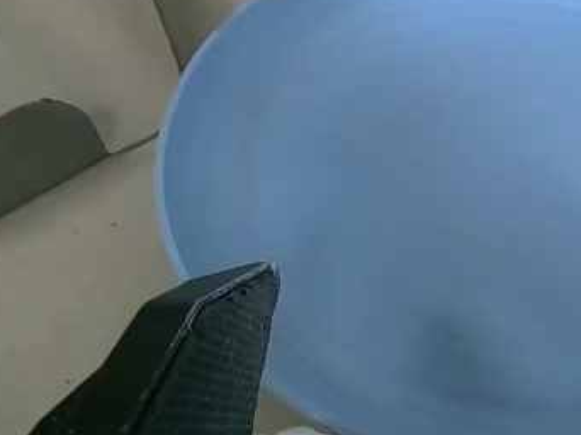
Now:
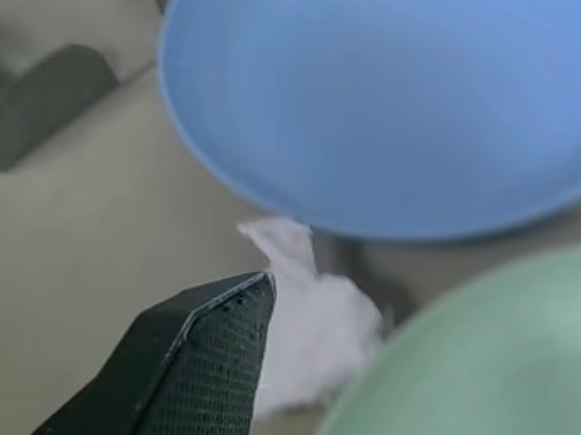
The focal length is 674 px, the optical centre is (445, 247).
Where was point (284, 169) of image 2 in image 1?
[307, 314]
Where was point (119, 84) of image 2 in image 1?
[109, 155]
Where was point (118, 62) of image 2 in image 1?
[112, 128]
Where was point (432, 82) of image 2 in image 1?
[518, 210]
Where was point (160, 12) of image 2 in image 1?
[178, 71]
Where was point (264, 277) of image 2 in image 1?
on the gripper
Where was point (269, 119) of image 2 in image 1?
[295, 236]
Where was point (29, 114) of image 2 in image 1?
out of view
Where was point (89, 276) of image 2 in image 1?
[7, 433]
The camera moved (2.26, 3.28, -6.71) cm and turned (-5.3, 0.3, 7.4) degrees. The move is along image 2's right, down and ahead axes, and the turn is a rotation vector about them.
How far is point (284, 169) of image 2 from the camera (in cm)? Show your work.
In image 1: (307, 314)
Lens distortion: small
Corrected for the turn = (307, 314) rotated by (5.3, -0.3, -7.4) degrees = (310, 269)
Shift in y = 269 - 169 = 100 px
Pixels from centre = 269 - 247 = 22 px
Depth = (focal length × move down - pixels from centre × move ahead) / shift = (674 × 3.28 - 22 × (-6.71)) / 100 = (2210.72 - (-147.62)) / 100 = 2358.34 / 100 = 23.6 cm
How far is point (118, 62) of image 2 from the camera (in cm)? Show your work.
In image 1: (112, 128)
Lens distortion: small
Corrected for the turn = (112, 128) rotated by (5.3, -0.3, -7.4) degrees = (85, 108)
Shift in y = 108 - 62 = 46 px
Pixels from centre = 108 - 247 = -139 px
Depth = (focal length × move down - pixels from centre × move ahead) / shift = (674 × 3.28 - (-139) × (-6.71)) / 46 = (2210.72 - 932.69) / 46 = 1278.03 / 46 = 27.8 cm
